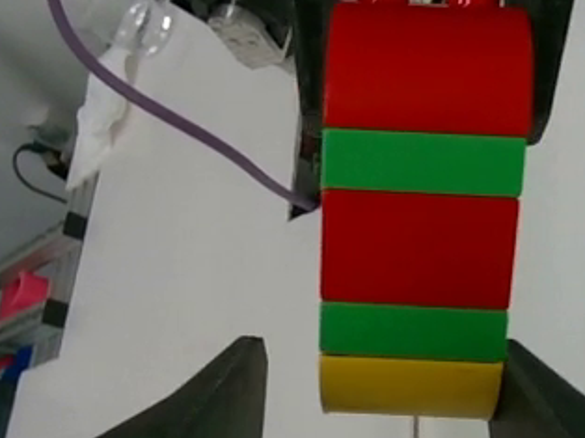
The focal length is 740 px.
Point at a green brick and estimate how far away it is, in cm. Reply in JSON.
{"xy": [364, 159], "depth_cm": 11.4}
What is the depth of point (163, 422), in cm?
9.9
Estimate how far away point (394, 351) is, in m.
0.125
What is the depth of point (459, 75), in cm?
11.4
